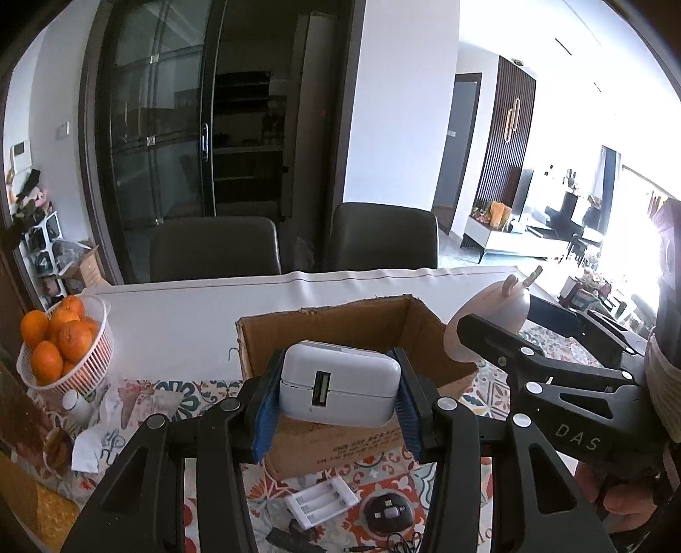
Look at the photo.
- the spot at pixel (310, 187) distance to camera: 1.53 m.
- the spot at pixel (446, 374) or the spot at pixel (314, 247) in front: The spot at pixel (446, 374).
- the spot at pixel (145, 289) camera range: 0.52 m.
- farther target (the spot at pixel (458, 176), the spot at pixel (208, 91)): The spot at pixel (458, 176).
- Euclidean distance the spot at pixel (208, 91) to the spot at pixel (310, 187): 0.87 m.
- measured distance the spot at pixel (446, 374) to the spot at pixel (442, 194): 3.73 m.
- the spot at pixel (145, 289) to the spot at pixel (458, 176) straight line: 3.65 m.
